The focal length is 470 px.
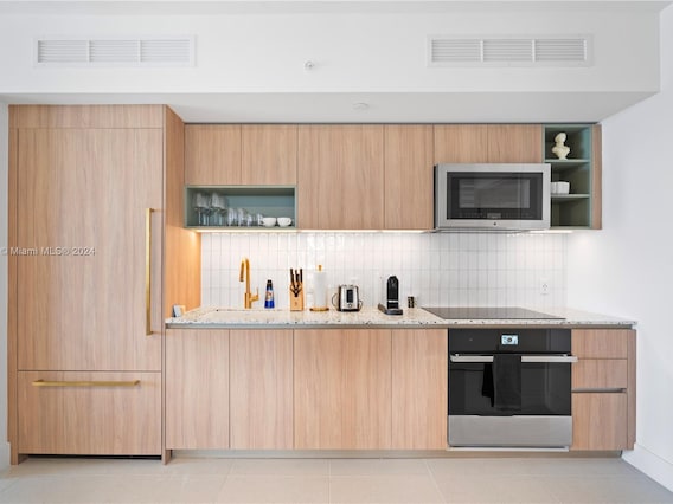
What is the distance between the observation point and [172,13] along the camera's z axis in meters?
2.49

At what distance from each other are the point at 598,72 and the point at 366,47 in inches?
49.6

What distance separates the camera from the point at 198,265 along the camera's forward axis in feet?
11.2

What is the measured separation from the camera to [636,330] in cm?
282

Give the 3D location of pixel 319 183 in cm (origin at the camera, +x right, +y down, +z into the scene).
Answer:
(-11, -45, 310)

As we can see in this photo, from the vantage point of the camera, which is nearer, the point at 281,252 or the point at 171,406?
the point at 171,406

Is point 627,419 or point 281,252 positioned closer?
point 627,419

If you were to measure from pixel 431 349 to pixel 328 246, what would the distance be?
1099mm

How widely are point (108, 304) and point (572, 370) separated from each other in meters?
2.74

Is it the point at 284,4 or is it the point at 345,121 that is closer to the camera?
the point at 284,4

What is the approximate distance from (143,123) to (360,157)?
1341 mm

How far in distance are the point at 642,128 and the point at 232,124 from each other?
246 centimetres

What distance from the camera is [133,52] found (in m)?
2.52

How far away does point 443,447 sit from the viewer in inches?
111

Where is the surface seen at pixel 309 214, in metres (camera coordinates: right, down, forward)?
(-0.18, -0.24, 3.10)

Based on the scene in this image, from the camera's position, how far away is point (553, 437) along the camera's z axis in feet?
9.22

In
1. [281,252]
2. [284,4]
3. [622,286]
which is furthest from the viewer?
[281,252]

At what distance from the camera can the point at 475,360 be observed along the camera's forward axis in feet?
9.15

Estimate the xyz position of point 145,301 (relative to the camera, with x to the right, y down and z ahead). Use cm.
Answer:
(-110, 28, 270)

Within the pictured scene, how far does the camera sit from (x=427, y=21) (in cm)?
254

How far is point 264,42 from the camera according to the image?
2.52 meters

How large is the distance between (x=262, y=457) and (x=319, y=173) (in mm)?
1808

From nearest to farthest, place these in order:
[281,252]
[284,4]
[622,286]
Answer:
[284,4], [622,286], [281,252]
